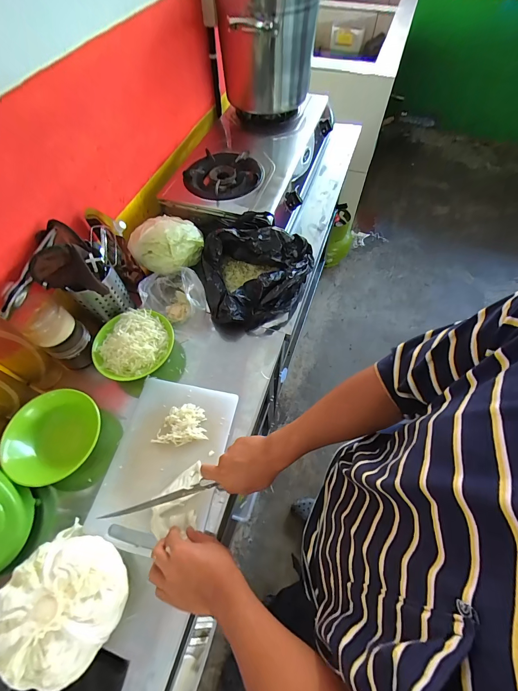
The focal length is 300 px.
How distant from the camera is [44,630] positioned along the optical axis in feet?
1.31

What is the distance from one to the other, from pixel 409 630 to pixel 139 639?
1.505ft

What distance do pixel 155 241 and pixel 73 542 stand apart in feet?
1.98

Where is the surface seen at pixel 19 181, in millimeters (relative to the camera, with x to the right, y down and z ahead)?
(-436, -298, 555)

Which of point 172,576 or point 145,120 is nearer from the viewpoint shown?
point 172,576

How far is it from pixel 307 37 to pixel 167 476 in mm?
1129

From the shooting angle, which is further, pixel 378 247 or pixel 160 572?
pixel 378 247

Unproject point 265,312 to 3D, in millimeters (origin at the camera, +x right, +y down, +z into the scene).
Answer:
(16, -78, 714)

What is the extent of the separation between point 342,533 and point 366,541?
55 mm

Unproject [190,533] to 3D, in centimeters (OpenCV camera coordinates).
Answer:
(-11.4, 31.5, 51.1)

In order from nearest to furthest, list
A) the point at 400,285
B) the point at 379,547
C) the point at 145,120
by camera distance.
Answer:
the point at 379,547, the point at 145,120, the point at 400,285

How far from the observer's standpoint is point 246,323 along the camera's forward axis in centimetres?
72.1

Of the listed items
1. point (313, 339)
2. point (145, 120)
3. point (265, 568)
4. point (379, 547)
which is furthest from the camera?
point (313, 339)

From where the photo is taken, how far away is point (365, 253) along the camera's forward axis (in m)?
1.84

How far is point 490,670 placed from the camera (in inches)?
5.99

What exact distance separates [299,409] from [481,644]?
1267 millimetres

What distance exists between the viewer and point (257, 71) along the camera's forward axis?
31.88 inches

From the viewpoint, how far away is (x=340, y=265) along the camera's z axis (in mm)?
1789

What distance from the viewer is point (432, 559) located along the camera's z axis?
8.72 inches

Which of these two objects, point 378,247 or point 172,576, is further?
point 378,247

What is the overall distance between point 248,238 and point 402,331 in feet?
3.97

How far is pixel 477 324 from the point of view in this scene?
32.8 cm

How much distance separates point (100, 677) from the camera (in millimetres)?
427
